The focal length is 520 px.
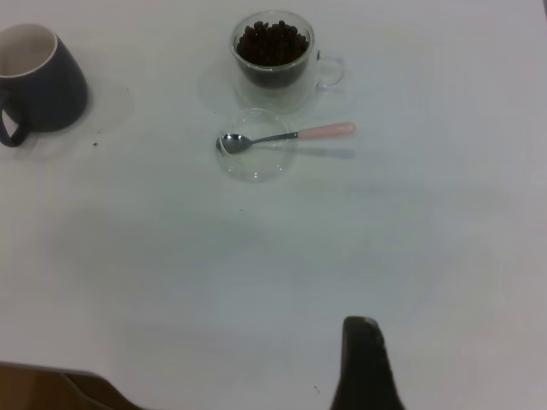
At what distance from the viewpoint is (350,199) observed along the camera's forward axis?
532 mm

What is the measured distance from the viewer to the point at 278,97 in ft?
1.931

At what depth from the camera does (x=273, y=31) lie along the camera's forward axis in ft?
1.800

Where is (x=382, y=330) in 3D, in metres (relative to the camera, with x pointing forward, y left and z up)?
(0.467, -0.097, -0.112)

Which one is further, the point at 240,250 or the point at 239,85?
the point at 239,85

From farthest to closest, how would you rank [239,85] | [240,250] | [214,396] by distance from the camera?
[239,85]
[240,250]
[214,396]

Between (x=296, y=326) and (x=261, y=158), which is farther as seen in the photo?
(x=261, y=158)

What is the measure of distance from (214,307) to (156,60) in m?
0.316

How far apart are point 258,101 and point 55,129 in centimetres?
22.6

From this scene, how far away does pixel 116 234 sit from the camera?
20.47 inches

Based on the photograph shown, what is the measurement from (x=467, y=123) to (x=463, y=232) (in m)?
0.132

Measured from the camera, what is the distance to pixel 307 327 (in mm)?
470

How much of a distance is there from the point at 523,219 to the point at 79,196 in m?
0.444

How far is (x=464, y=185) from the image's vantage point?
53.6cm

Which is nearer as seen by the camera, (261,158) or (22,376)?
(22,376)

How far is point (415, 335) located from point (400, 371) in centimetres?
3.5

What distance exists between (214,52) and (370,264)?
31.9 centimetres

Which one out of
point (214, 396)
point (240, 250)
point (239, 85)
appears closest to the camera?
point (214, 396)

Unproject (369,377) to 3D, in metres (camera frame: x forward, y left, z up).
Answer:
(0.096, -0.018, -0.032)

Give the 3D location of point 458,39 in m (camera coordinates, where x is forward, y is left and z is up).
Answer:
(0.632, -0.220, 0.197)

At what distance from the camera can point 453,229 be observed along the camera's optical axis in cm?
51.3

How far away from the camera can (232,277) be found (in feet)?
1.625

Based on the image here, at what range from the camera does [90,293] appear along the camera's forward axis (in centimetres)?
49.1
